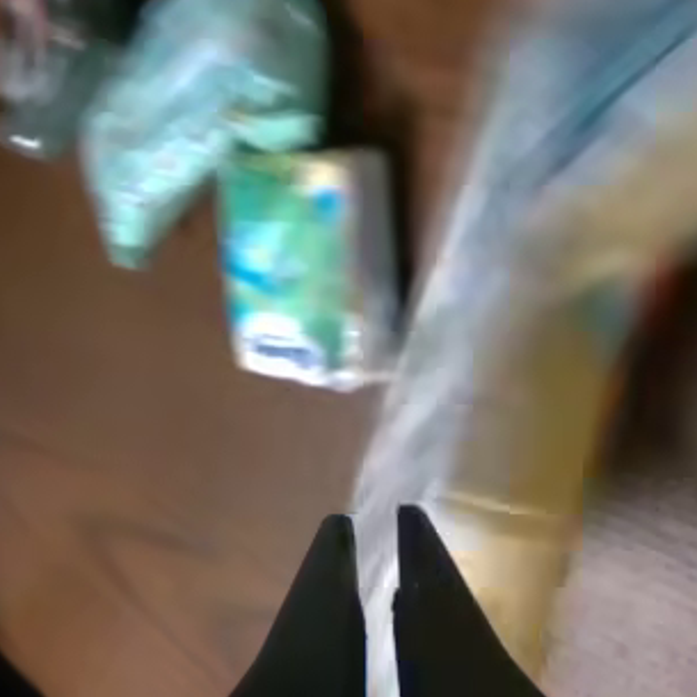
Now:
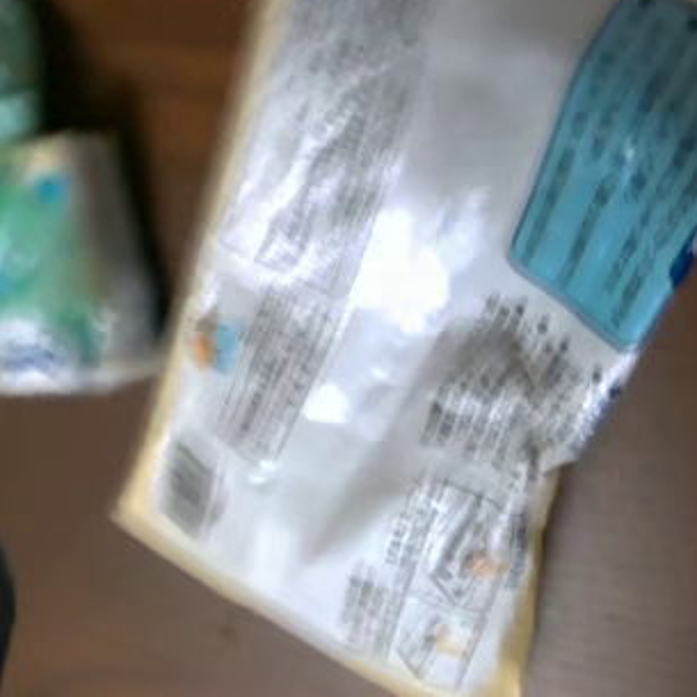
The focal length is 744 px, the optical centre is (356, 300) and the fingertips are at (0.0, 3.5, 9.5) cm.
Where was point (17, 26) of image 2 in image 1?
[314, 37]
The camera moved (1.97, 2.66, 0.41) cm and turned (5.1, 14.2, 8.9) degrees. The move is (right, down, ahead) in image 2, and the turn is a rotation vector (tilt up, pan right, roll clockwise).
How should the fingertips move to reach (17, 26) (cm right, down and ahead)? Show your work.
In image 1: (314, 37)
Lens distortion: small
Corrected for the turn = (314, 37) rotated by (-5.1, -14.2, -8.9) degrees = (90, 122)
Parallax in y = 122 - 26 = 96 px
Pixels from centre = 122 - 300 = -178 px
Depth = (focal length · move down - pixels from centre · move ahead) / parallax = (744 · 2.66 - (-178) · 0.41) / 96 = (1979.04 - (-72.98)) / 96 = 2052.02 / 96 = 21.4 cm
Right of the camera ≈ -9.9 cm
Down from the camera ≈ -8.0 cm
Offset = (right, down, depth) - fingertips = (-9.9, -8.0, 21.4) - (0.0, 3.5, 9.5) = (-9.9, -11.5, 11.9) cm
Between the fingers? no
